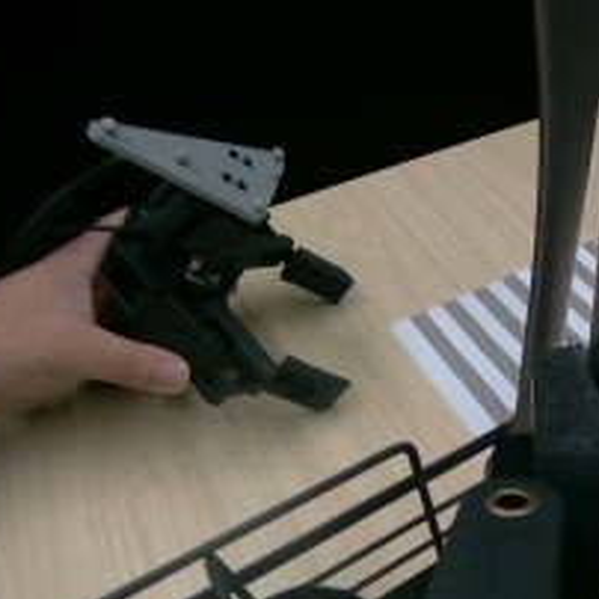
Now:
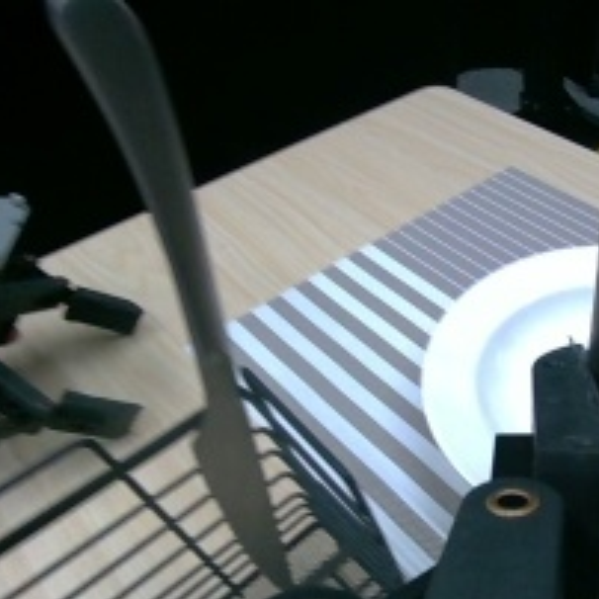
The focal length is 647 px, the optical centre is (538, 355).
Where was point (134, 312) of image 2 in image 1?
[346, 282]
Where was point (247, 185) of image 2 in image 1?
[452, 166]
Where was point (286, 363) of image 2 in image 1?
[491, 359]
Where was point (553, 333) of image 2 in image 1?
out of view
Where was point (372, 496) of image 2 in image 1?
hidden
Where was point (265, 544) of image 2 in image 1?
hidden
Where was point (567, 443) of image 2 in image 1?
on the gripper
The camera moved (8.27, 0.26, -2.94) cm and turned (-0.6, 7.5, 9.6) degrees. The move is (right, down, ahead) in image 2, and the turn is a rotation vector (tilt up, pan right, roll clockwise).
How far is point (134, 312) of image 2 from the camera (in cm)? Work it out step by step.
Same point in image 1: (346, 282)
Lens distortion: small
Without the rotation = (346, 282) rotated by (0.6, -7.5, -9.6) degrees = (239, 313)
Shift in x = 239 - 134 = 105 px
Pixels from centre = 239 - 538 = -299 px
Depth = (focal length * move right - pixels from centre * move ahead) / shift = (647 * 8.27 - (-299) * (-2.94)) / 105 = (5350.69 - 879.06) / 105 = 4471.63 / 105 = 42.6 cm
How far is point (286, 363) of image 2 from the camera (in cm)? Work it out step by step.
Same point in image 1: (491, 359)
Lens distortion: small
Without the rotation = (491, 359) rotated by (0.6, -7.5, -9.6) degrees = (406, 367)
Shift in x = 406 - 286 = 120 px
Pixels from centre = 406 - 538 = -132 px
Depth = (focal length * move right - pixels from centre * move ahead) / shift = (647 * 8.27 - (-132) * (-2.94)) / 120 = (5350.69 - 388.08) / 120 = 4962.61 / 120 = 41.4 cm
